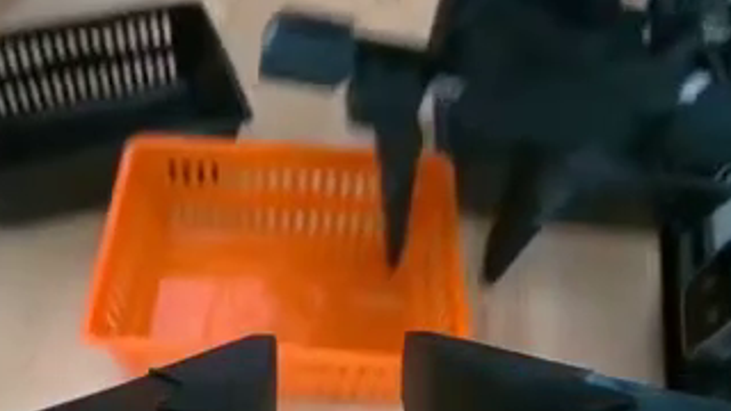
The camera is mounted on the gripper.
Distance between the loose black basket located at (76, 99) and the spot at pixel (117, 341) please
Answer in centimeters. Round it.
19 centimetres
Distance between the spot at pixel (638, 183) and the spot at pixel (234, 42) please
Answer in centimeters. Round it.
26 centimetres
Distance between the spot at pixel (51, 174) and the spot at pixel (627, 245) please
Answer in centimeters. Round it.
30 centimetres
